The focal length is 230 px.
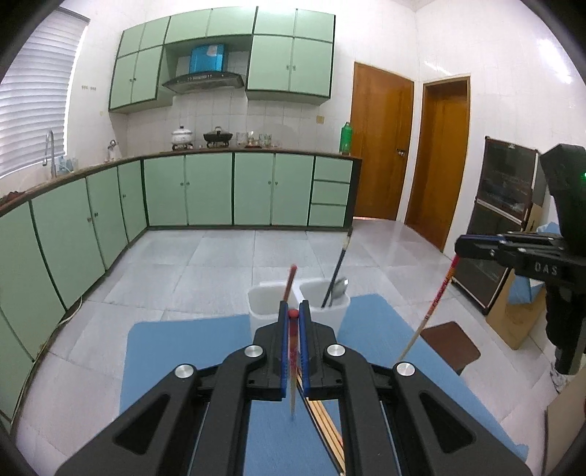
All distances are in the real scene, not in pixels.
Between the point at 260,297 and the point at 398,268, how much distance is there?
1.639m

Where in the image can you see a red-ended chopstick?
(293, 351)

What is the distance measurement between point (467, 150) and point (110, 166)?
3142 millimetres

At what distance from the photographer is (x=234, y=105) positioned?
2.010 meters

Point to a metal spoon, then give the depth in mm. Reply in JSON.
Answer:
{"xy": [340, 286], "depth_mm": 351}

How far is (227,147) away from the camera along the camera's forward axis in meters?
1.949

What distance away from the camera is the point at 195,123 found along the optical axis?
2033 millimetres

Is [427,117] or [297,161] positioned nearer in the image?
[297,161]

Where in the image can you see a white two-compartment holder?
(264, 310)

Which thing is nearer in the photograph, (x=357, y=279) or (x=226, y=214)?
(x=357, y=279)

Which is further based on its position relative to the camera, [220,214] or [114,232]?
[220,214]

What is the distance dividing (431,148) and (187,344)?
3.027m

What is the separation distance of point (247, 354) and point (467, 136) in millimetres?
2590

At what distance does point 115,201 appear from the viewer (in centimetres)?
133.5

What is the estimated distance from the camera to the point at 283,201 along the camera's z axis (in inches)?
81.30

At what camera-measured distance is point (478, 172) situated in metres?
1.445

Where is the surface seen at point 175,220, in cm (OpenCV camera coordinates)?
(-116.1, -28.2, 201.1)

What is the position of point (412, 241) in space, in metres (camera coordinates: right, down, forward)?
(1.346, -0.080, 2.254)

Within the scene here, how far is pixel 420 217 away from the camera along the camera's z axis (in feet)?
8.393

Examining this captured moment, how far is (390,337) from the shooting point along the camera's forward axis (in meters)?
0.412

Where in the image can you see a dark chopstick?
(338, 266)
